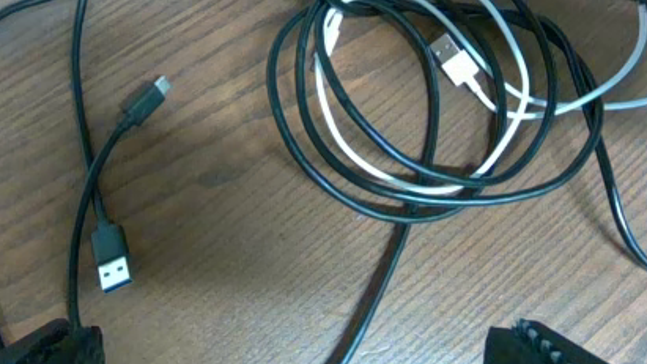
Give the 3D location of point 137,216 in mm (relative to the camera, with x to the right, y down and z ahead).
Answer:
(-88, 16, 239)

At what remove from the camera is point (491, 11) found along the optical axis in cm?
27.5

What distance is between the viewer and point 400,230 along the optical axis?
25.0cm

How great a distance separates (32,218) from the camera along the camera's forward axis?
0.766ft

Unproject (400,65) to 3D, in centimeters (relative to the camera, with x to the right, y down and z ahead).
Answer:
(4.1, -6.2, 27.3)

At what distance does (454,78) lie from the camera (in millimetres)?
271

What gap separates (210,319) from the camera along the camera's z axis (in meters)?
0.230

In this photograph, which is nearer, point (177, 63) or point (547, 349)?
point (547, 349)

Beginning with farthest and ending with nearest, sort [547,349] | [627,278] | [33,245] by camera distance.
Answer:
[627,278], [33,245], [547,349]

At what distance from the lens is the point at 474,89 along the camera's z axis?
27.1 centimetres

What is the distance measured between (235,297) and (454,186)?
116 millimetres

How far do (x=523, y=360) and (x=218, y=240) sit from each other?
17.6 centimetres

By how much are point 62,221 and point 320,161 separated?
0.415ft

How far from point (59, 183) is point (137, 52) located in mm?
78

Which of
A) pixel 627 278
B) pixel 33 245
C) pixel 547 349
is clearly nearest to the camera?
pixel 547 349

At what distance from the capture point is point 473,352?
23.8cm

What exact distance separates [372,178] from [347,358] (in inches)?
3.34

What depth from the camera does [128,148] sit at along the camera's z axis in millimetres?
247

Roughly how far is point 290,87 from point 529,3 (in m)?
0.146

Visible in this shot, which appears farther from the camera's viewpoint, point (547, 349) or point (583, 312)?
point (583, 312)

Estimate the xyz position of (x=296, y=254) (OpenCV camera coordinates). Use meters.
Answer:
(-0.013, 0.034, 0.242)

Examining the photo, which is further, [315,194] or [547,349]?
[315,194]

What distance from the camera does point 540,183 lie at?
26.3 cm
